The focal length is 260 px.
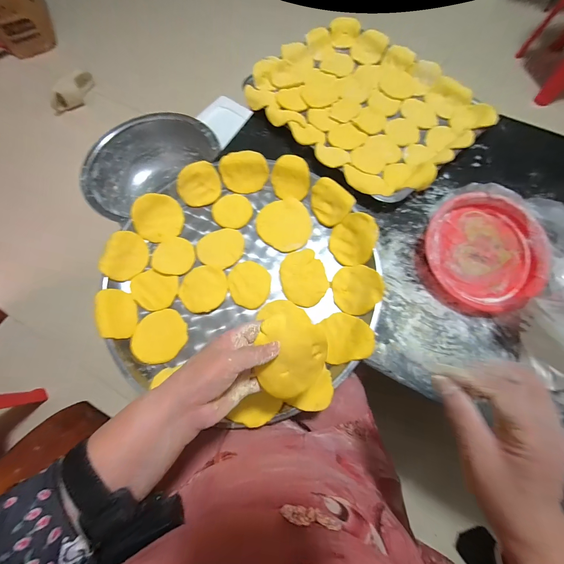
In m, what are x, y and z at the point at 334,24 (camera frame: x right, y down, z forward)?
(0.126, -0.619, 0.636)

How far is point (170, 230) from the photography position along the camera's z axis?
0.482 metres

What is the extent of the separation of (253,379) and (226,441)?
126 mm

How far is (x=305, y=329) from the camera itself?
284mm

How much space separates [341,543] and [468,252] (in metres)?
0.437

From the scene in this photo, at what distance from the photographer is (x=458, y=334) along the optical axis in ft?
1.375

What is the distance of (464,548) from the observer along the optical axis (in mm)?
256

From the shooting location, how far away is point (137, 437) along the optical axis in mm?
219

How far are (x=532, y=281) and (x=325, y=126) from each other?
18.68 inches

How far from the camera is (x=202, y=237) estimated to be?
0.476 metres

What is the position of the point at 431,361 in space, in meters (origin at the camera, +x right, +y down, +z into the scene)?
(0.227, 0.121, 0.404)

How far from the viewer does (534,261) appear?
437 mm

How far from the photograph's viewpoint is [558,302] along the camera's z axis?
0.328 metres

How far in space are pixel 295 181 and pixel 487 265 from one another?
35.5 cm

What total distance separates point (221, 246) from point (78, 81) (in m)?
1.407

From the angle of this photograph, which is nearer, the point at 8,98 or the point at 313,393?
the point at 313,393

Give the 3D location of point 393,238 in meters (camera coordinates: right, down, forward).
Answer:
(0.200, -0.077, 0.476)

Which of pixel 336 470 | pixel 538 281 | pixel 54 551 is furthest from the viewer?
pixel 538 281

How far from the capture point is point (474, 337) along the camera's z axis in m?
0.418

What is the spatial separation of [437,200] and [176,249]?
0.493 meters

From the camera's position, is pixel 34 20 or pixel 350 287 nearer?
pixel 350 287

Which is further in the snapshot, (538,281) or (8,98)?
(8,98)

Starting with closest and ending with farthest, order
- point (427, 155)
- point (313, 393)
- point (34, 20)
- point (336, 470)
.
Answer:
point (336, 470), point (313, 393), point (427, 155), point (34, 20)
